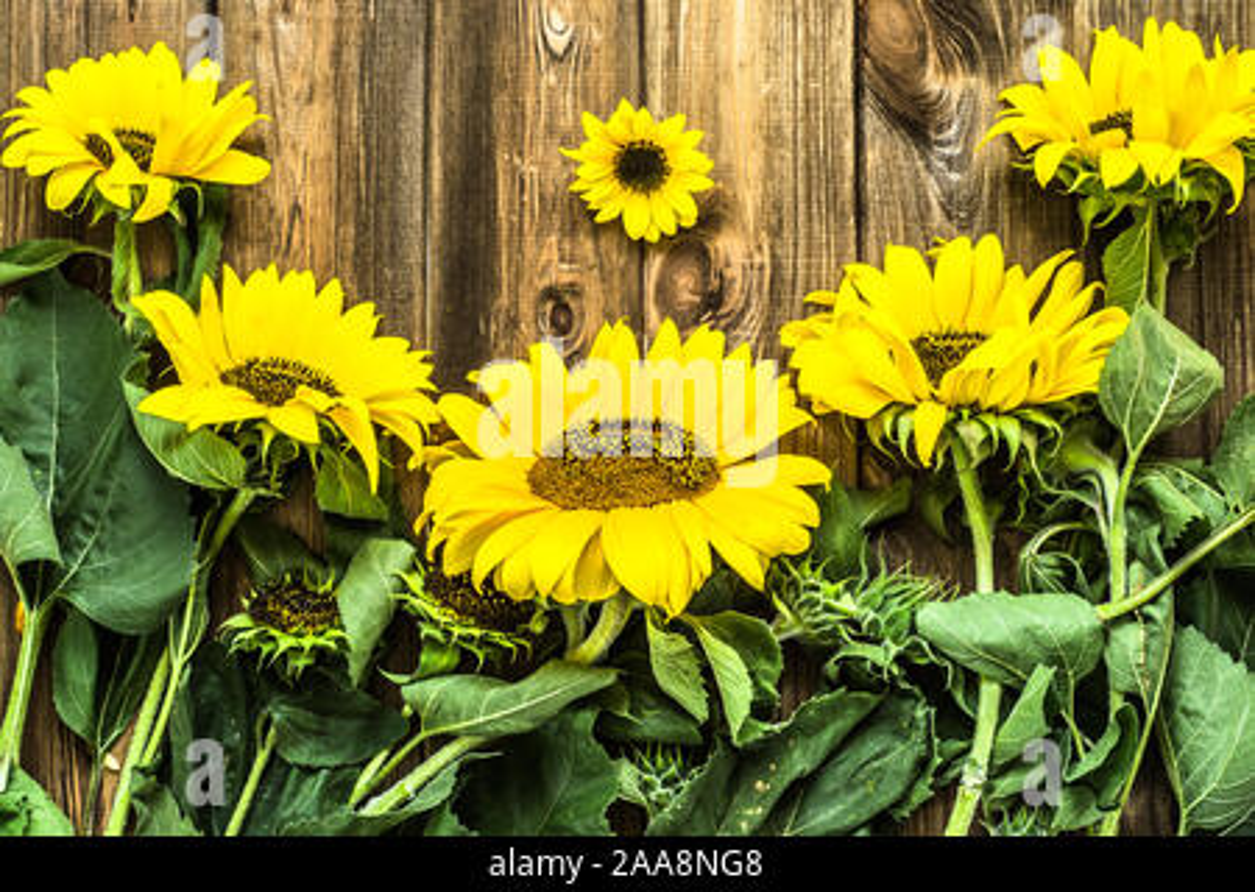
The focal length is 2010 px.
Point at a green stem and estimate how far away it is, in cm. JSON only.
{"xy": [985, 687], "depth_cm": 74.8}
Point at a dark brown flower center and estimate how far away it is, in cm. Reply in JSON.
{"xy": [623, 466], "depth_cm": 71.8}
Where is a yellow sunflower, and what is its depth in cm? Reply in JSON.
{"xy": [623, 472], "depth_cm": 71.7}
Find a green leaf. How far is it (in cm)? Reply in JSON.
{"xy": [503, 698], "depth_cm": 73.5}
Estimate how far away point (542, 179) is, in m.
0.791
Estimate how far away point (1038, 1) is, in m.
0.800
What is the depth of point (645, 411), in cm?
74.3
